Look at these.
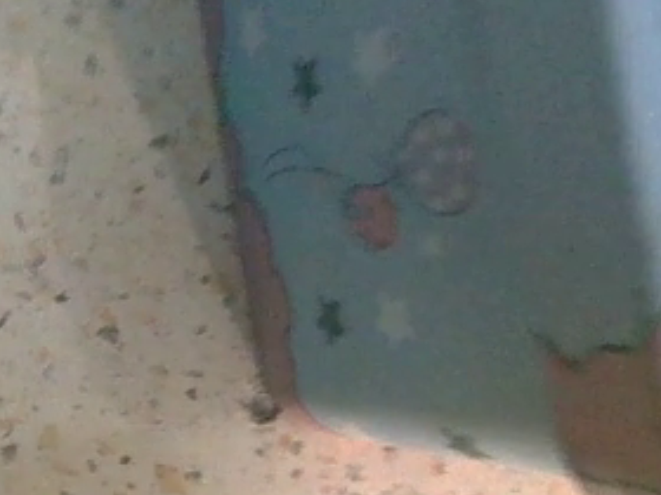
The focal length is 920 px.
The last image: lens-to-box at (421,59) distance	9.4 cm
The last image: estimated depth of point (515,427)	9.1 cm
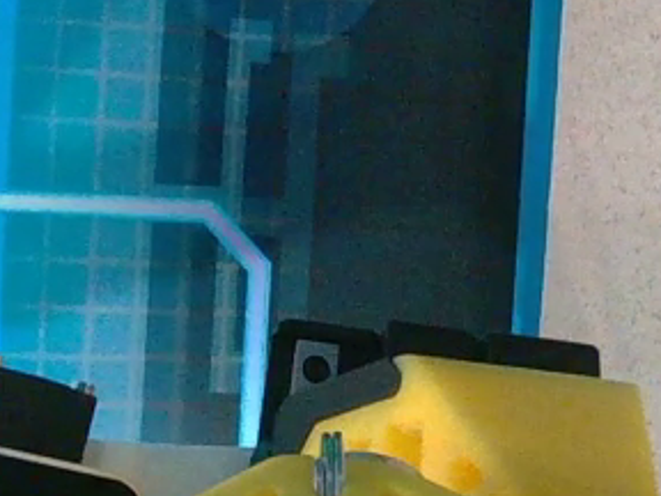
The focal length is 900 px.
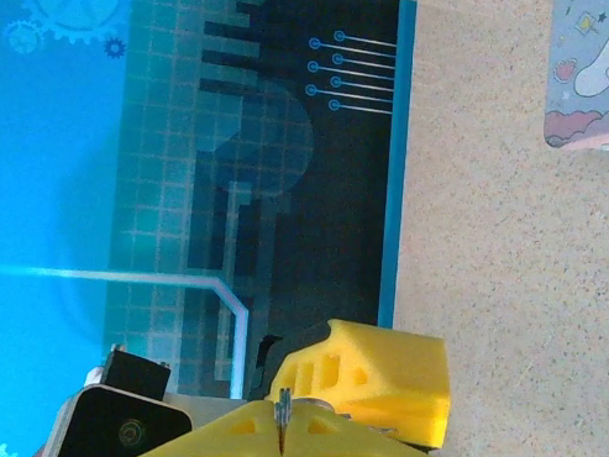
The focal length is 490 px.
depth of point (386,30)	80.3 cm
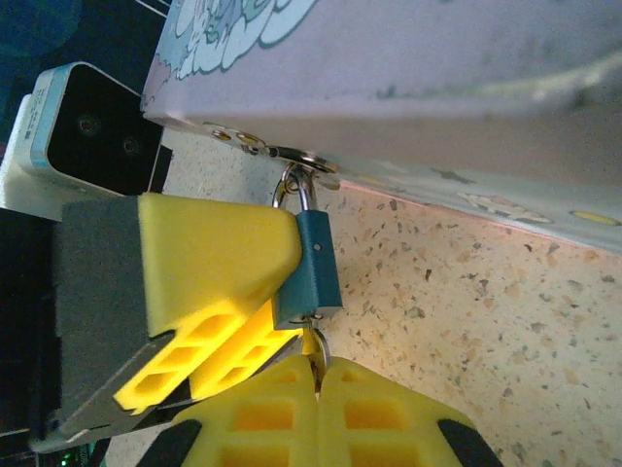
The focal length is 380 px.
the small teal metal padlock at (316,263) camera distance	9.1 cm
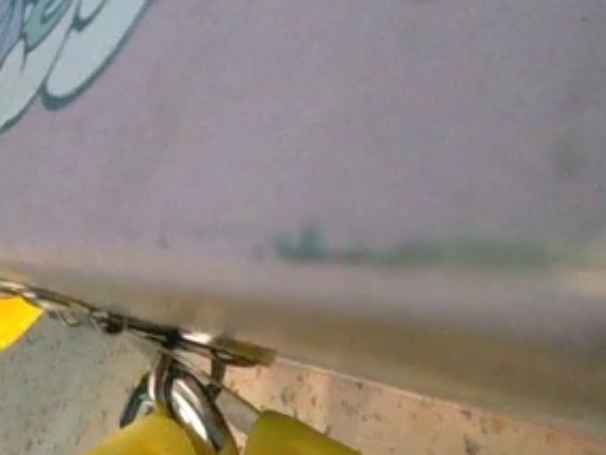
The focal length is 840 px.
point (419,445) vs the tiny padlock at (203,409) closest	the tiny padlock at (203,409)
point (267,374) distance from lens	15.3 cm
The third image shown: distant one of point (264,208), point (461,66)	point (264,208)
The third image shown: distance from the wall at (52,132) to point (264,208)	32.2 cm
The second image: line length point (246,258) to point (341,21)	20.5 cm
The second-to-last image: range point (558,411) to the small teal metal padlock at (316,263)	6.1 cm
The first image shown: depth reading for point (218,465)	13.3 cm
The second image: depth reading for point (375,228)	73.9 cm
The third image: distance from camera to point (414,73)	71.0 cm
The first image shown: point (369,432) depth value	12.2 cm
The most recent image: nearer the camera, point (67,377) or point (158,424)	point (158,424)
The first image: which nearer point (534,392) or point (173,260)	point (534,392)
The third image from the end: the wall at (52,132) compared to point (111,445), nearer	point (111,445)
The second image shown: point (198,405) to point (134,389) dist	5.2 cm
